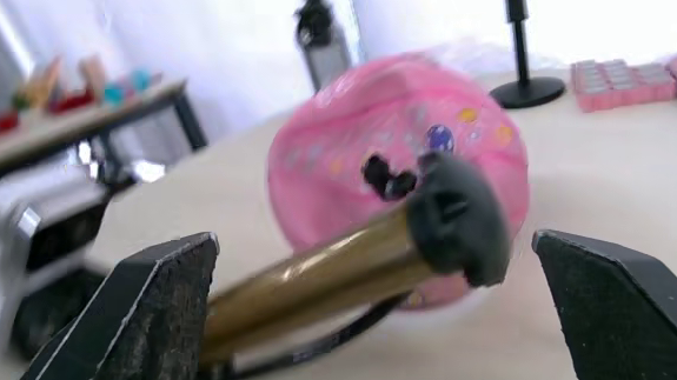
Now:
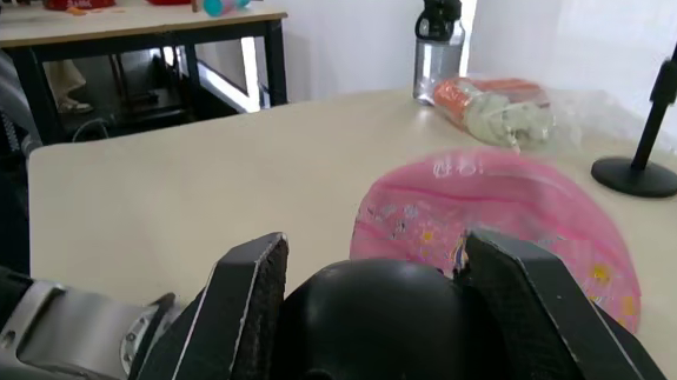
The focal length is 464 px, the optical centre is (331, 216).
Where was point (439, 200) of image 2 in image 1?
[334, 128]
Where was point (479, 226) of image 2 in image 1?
[375, 135]
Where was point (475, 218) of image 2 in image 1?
[368, 130]
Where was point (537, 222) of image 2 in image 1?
[415, 105]
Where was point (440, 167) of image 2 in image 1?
[322, 97]
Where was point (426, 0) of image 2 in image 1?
[299, 13]
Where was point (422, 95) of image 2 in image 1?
hidden
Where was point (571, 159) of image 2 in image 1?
hidden
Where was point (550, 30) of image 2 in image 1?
[414, 5]
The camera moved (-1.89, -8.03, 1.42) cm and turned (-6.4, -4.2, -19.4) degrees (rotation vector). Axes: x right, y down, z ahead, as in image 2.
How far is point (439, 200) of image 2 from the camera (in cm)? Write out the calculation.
Same point in image 1: (334, 128)
Lens distortion: small
With the camera's turn undone = (334, 128) rotated by (6.4, 4.2, 19.4) degrees = (407, 85)
Parallax in y = 85 − 200 = -115 px
Pixels from centre = 85 − 216 = -131 px
Depth = (focal length × move down − pixels from centre × move ahead) ÷ parallax = (464 × (-8.03) − (-131) × 1.42) ÷ (-115) = (-3725.92 − (-186.02)) ÷ (-115) = -3539.9 ÷ (-115) = 30.8 cm
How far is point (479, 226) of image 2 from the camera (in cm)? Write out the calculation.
Same point in image 1: (375, 135)
Lens distortion: small
With the camera's turn undone = (375, 135) rotated by (6.4, 4.2, 19.4) degrees = (445, 106)
Parallax in y = 106 − 226 = -120 px
Pixels from centre = 106 − 216 = -110 px
Depth = (focal length × move down − pixels from centre × move ahead) ÷ parallax = (464 × (-8.03) − (-110) × 1.42) ÷ (-120) = (-3725.92 − (-156.2)) ÷ (-120) = -3569.72 ÷ (-120) = 29.7 cm
